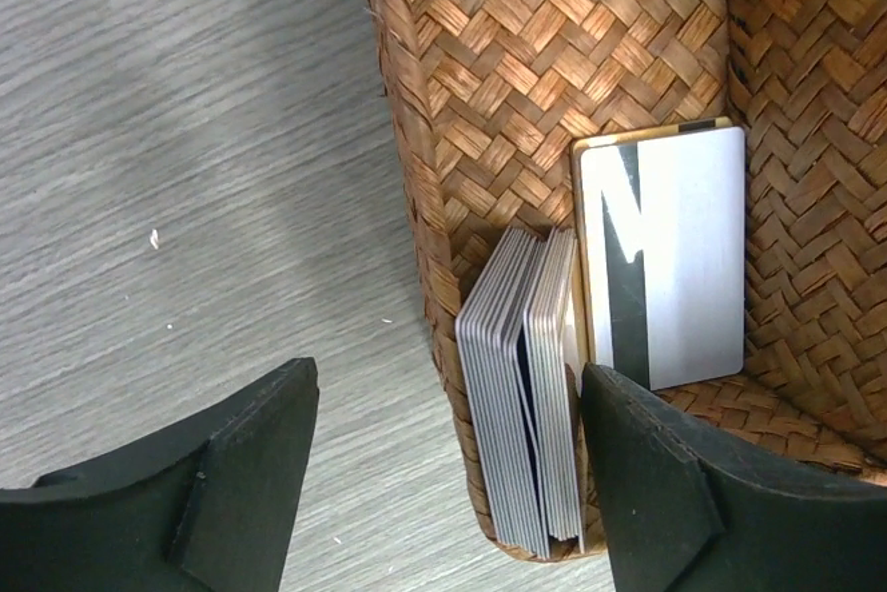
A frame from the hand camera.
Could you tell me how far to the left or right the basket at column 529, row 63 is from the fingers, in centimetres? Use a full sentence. The sideways correction needed to align the end effector with the basket at column 529, row 63 is 2.5 cm right.
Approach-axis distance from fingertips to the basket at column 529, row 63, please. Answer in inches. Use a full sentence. The gripper's remaining advance to be level with the basket at column 529, row 63 is 3.3 in.
